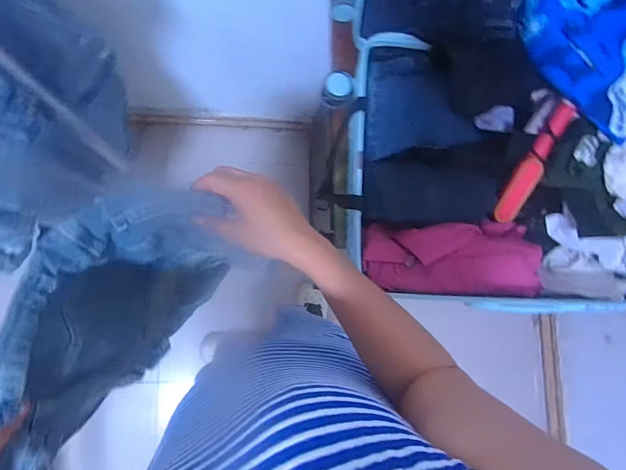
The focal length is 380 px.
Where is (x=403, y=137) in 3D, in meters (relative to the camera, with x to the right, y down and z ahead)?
(0.156, -0.168, 0.653)

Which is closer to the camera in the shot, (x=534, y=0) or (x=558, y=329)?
(x=534, y=0)

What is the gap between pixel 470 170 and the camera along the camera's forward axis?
0.749m

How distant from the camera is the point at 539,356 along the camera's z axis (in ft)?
4.987

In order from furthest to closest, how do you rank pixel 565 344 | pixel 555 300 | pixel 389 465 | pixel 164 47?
pixel 565 344, pixel 164 47, pixel 555 300, pixel 389 465

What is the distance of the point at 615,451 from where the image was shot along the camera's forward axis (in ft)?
4.174

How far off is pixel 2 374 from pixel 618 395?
162.7cm

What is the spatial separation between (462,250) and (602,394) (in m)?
1.147

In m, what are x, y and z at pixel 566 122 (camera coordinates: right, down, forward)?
(0.449, -0.199, 0.671)

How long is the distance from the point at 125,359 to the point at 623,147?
0.852 metres

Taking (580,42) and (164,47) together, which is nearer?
(580,42)

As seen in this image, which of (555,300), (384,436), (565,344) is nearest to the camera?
(384,436)

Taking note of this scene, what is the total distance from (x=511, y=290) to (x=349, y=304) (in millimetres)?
411

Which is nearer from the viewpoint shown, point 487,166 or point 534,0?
point 534,0

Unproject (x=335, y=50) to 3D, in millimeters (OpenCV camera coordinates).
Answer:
(46, -382, 783)

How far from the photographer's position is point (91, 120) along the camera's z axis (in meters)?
0.906

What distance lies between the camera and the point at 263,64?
1315 mm

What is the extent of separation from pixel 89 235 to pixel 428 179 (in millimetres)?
519

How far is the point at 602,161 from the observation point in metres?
0.656

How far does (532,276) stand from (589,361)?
0.970 m

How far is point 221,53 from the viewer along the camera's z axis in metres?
1.249

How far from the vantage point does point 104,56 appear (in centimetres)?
79.8

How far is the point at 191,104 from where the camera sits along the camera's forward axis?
1317 millimetres
